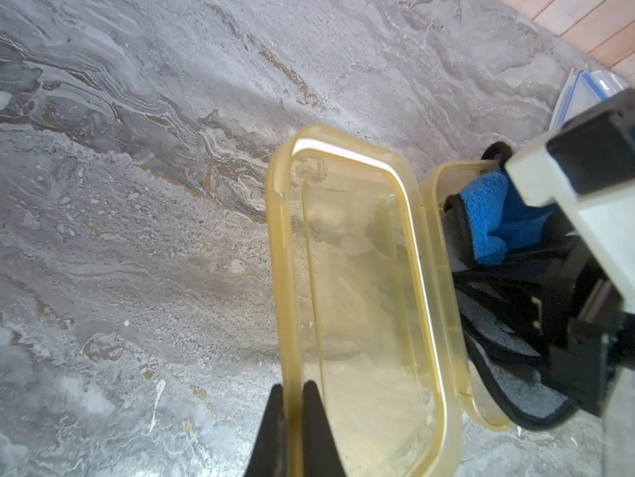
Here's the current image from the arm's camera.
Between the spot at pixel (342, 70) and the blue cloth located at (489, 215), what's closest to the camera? the blue cloth located at (489, 215)
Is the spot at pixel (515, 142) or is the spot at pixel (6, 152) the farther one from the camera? the spot at pixel (515, 142)
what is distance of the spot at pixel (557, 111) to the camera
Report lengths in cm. 37.3 centimeters
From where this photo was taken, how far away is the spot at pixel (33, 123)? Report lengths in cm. 15.8 centimeters
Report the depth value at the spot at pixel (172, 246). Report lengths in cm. 17.8 centimeters
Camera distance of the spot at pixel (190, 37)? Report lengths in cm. 20.7 centimeters
